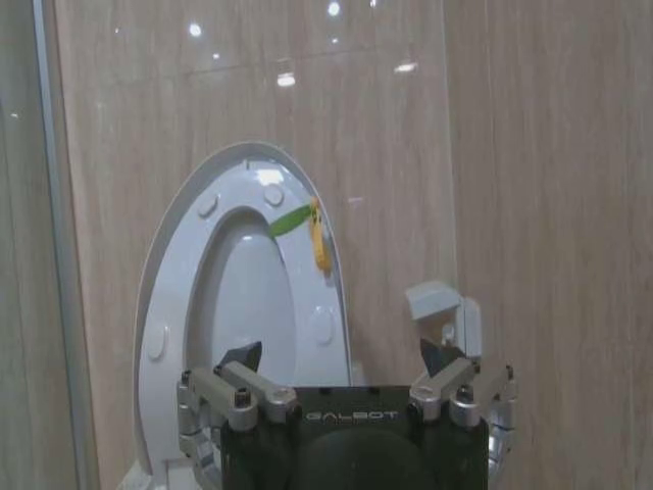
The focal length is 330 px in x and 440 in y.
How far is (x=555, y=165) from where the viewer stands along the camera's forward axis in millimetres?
445

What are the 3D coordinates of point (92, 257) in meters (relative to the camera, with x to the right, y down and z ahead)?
(-0.679, 0.018, 0.936)

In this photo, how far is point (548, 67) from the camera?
1.485 ft

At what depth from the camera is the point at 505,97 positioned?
1.874ft

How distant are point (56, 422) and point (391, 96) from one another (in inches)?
44.81

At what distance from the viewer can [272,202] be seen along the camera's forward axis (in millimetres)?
619

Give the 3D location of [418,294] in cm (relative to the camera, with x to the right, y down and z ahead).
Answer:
(21.3, 8.0, 78.0)

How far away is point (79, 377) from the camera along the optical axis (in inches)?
36.47

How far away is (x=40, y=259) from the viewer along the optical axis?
0.88m

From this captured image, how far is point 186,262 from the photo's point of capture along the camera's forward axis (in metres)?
0.62

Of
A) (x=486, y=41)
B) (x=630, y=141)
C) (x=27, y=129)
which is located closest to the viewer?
(x=630, y=141)

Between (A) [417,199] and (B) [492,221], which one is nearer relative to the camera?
(B) [492,221]

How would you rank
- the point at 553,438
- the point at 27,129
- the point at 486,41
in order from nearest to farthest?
the point at 553,438
the point at 486,41
the point at 27,129

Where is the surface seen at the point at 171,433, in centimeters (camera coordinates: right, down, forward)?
(-26.7, 23.4, 55.4)

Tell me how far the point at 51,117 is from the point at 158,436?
794 mm

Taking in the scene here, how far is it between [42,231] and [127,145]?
27.8 cm

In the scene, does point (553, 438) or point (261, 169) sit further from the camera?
point (261, 169)

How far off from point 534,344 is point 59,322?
3.793 ft

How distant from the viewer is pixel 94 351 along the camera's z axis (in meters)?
0.93

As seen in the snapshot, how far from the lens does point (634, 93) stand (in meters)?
0.32

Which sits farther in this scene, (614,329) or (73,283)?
(73,283)

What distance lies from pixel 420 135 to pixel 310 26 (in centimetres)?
36.9

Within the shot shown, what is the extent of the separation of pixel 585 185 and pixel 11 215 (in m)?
1.18
